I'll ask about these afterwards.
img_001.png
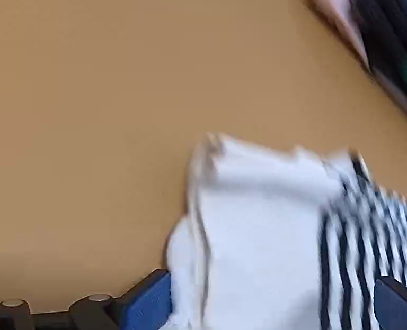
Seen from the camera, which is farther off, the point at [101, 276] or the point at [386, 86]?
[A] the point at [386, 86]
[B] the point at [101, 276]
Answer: A
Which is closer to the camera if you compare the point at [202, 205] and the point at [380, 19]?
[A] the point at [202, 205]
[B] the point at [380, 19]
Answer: A
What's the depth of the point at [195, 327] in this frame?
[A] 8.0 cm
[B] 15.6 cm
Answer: B
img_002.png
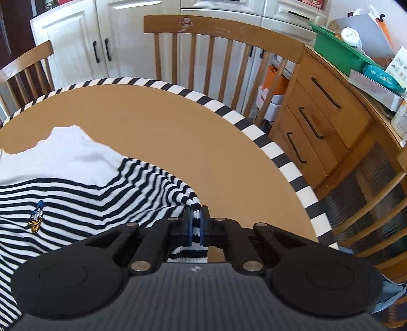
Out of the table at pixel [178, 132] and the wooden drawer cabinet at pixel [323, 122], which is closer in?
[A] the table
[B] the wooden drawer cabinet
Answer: A
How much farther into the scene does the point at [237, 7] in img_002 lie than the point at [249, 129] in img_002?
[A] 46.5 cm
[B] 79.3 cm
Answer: A
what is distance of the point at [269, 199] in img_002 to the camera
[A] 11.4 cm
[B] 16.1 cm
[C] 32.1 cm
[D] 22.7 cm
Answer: D
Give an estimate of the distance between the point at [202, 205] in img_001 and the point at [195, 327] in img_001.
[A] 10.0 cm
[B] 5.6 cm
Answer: B
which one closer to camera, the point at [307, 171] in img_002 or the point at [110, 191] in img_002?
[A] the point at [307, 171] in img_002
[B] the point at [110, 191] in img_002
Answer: B
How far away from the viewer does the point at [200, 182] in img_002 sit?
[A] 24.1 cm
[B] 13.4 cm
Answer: A
